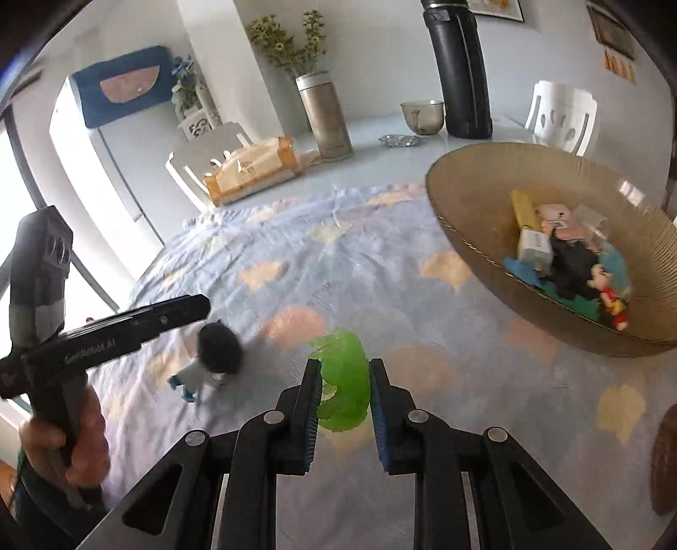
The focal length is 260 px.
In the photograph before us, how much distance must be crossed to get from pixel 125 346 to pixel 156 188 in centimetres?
111.3

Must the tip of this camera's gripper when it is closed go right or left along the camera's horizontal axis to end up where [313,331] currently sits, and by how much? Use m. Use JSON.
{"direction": "left", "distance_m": 0.023}

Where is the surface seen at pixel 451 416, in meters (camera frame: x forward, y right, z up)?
(0.131, 0.063, -0.066)

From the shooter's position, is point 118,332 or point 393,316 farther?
point 393,316

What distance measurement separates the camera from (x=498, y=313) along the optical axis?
16.5cm

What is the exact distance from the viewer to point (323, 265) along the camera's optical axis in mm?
250

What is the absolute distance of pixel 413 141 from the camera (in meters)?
0.462

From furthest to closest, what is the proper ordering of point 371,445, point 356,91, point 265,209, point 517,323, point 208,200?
1. point 356,91
2. point 208,200
3. point 265,209
4. point 517,323
5. point 371,445

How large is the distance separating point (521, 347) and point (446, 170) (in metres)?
0.161

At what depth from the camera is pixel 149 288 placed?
1.098ft

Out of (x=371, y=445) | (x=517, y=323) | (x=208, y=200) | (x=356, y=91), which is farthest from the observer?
(x=356, y=91)

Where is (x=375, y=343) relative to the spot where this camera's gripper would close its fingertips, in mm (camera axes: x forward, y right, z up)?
(49, 23, 7)

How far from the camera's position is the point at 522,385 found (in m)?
0.127

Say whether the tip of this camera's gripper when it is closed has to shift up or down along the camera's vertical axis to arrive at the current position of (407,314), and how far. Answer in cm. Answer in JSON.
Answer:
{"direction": "up", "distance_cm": 2.6}

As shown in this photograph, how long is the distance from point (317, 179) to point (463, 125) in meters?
0.345

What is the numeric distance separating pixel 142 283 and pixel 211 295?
0.717 ft

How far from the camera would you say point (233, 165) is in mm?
430

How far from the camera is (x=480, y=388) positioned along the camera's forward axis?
0.135 meters

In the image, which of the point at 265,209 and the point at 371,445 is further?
the point at 265,209

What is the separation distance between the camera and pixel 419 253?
8.94 inches

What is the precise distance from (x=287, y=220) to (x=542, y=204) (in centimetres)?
32.1

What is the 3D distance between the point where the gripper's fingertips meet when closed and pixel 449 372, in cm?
7.0

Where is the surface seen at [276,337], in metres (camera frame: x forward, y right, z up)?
(0.206, -0.052, -0.030)

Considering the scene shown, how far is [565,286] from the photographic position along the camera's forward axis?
0.141m

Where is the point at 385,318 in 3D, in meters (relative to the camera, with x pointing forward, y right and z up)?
(0.191, 0.032, -0.013)

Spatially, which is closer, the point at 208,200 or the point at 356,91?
the point at 208,200

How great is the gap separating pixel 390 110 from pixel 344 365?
102.1cm
